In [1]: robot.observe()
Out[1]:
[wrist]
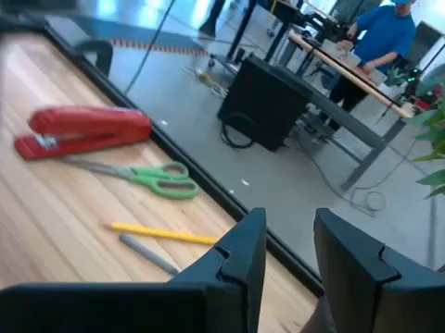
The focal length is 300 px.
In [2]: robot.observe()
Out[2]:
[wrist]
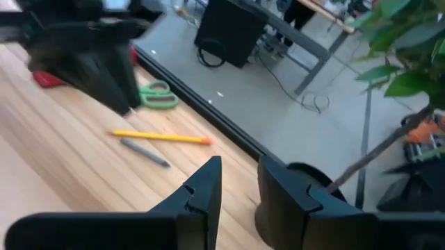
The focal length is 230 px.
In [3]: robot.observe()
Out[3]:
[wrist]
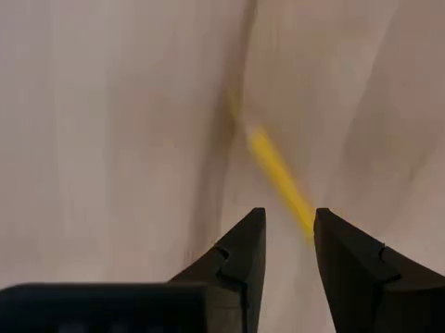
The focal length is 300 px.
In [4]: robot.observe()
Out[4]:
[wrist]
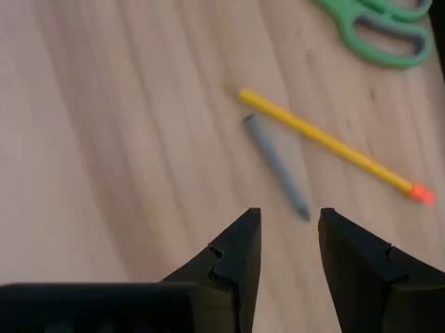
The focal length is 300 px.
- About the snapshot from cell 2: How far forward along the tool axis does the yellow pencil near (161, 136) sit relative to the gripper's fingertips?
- Approximately 26.6 centimetres
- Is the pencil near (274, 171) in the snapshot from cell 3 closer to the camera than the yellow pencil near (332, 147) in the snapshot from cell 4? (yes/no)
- Yes
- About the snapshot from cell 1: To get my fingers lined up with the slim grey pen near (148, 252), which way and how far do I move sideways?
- 15.0 centimetres to the left
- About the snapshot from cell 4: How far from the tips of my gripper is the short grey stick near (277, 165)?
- Approximately 10.8 centimetres
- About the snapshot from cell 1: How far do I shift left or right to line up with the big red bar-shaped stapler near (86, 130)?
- 25.7 centimetres to the left
